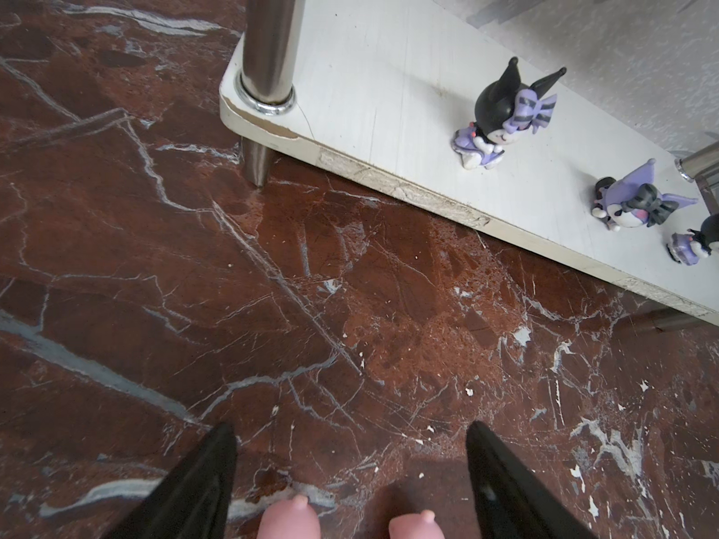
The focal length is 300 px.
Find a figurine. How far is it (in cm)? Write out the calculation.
Pixel: (630, 203)
Edge pixels: (630, 172), (652, 225)
Span in the image = √((652 - 630)² + (225 - 172)²) = 57 px
True span ≈ 4.0 cm
Depth = focal length · true span / span in the image = 300 · 4.0 / 57 = 21.1 cm
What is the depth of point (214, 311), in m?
0.17
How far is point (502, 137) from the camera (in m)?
0.18
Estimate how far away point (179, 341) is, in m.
0.16
